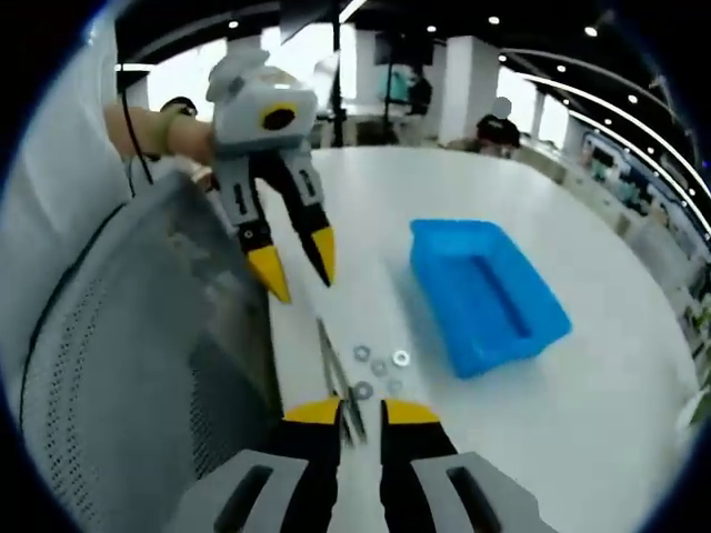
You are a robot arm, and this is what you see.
Query: What's the distance from my viewpoint to the point at (474, 113)?
Result: roughly 263.9 centimeters
Query: What is the true 3D distance from the point at (272, 274) to the point at (294, 132)?
Result: roughly 10.9 centimeters
Query: Work out which of the point at (307, 191) and the point at (294, 132) is closer to the camera.
Result: the point at (294, 132)
Query: Hey, which is nearer the camera, the point at (326, 328) or the point at (266, 271)?
Result: the point at (266, 271)
Query: What's the as-the-crow-flies distance from the point at (474, 113) to the point at (457, 131)?
Result: roughly 46.1 centimeters
Query: Say which is nearer to the lens: the point at (272, 274) or the point at (457, 131).
Result: the point at (272, 274)
Query: What's the straight distance from the point at (326, 328) over to the point at (307, 191)?
Result: roughly 12.2 centimeters
